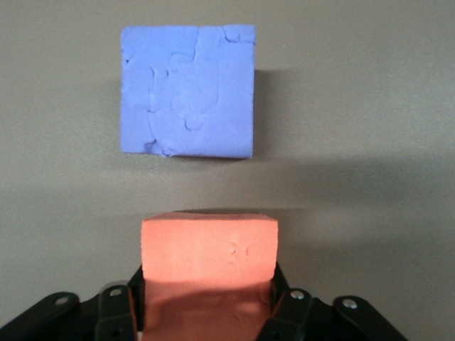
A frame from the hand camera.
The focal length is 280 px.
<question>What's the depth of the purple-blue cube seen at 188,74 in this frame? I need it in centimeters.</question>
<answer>12.4</answer>
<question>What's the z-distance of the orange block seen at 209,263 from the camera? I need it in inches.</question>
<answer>5.1</answer>
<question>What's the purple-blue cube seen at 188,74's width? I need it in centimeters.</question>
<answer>6.0</answer>
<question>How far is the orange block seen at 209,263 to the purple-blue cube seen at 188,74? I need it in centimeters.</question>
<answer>8.7</answer>
